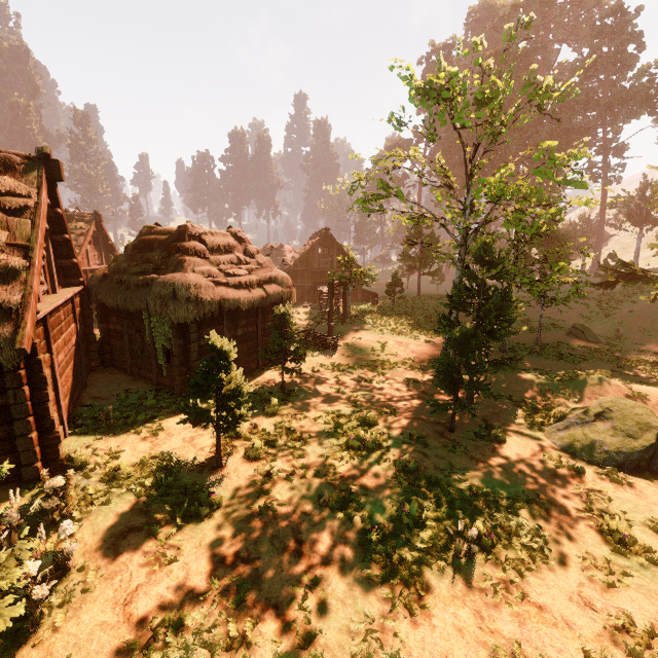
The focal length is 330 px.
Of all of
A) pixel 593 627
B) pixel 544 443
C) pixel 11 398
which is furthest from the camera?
pixel 544 443

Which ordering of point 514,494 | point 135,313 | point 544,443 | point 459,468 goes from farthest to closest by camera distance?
1. point 135,313
2. point 544,443
3. point 459,468
4. point 514,494

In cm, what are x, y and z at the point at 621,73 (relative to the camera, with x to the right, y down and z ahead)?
(3451, -3014, 3881)

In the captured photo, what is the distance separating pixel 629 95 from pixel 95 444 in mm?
53324

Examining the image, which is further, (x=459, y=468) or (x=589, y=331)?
(x=589, y=331)

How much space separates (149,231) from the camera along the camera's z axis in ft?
48.0

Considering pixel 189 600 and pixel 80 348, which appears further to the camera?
pixel 80 348

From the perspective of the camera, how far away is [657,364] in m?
17.5

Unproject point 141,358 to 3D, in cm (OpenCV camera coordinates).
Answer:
(-808, 126, 1417)

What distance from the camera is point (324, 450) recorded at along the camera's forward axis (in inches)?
385

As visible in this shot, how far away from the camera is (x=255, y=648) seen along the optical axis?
4.88m

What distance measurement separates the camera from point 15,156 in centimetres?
906

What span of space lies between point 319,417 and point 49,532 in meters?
7.38

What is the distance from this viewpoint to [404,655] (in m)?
4.79

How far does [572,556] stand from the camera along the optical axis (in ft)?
21.1

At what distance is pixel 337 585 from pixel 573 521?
5.49 meters

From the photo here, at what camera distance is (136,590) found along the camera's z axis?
564 cm

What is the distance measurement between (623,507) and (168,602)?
993 centimetres

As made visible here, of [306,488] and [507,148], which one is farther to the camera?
[507,148]

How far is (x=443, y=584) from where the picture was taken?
5859 mm

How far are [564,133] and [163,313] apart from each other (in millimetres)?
47892

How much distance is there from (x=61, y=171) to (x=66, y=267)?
4.44 meters

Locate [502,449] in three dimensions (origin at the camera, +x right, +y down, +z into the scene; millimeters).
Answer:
(5282, 3683, 10031)
